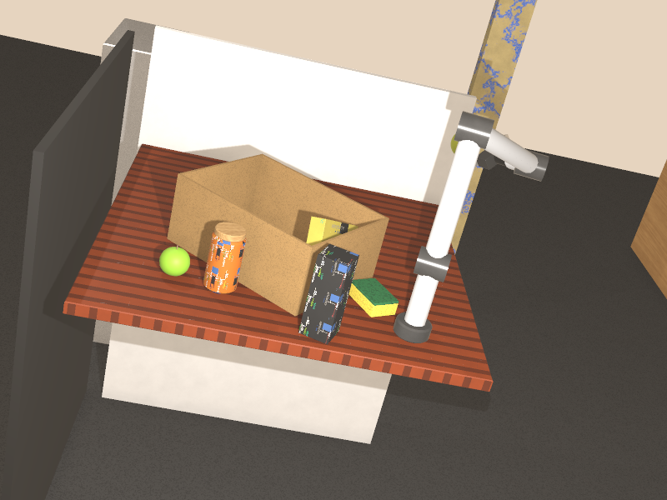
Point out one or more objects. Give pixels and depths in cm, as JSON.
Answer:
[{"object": "jar", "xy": [225, 257], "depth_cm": 197.3}]

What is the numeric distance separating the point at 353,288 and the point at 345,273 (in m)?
0.273

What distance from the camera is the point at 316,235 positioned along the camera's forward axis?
202.9 cm

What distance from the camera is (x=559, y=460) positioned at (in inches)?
131.83

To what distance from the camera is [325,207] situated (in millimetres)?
2263

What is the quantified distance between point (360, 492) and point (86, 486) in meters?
0.849

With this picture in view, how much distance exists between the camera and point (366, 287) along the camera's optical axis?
2120 millimetres

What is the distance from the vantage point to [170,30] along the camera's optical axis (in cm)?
253.6

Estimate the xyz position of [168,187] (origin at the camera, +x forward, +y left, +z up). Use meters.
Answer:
(2.449, 0.439, 0.165)

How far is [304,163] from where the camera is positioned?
8.915 feet

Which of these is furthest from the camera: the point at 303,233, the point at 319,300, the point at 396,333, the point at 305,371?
the point at 305,371

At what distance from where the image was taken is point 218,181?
7.354ft

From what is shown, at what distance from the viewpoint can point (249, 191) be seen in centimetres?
236.7

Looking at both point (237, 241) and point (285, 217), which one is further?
point (285, 217)

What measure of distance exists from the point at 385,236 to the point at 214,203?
1.931 feet

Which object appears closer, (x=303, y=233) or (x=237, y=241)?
(x=237, y=241)

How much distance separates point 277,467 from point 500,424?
955mm

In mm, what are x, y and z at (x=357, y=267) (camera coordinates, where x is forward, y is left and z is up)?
(2147, -55, -42)
